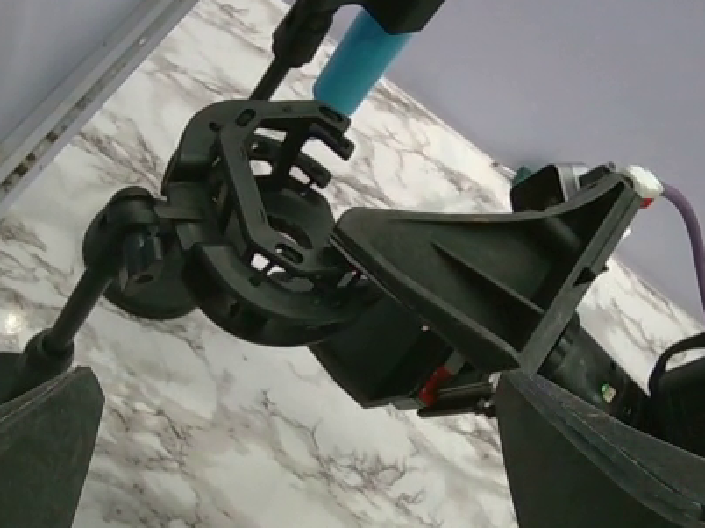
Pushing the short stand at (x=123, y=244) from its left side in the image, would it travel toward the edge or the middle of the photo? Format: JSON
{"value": "the middle"}
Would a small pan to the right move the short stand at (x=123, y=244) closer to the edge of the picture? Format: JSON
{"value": "yes"}
